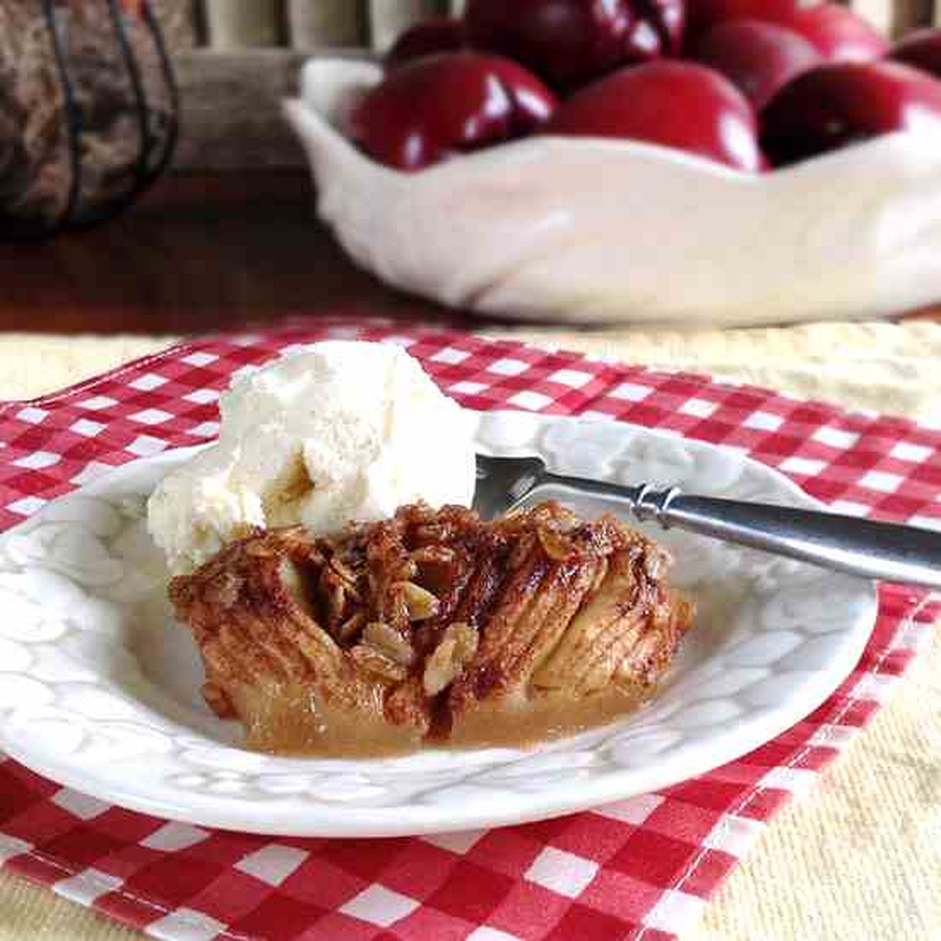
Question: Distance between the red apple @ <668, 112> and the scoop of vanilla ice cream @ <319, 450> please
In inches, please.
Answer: I get 12.3 inches.

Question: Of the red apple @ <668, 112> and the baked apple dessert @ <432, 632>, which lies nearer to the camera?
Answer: The nearer one is the baked apple dessert.

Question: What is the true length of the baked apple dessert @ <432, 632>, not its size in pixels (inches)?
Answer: I'd say 3.4 inches.

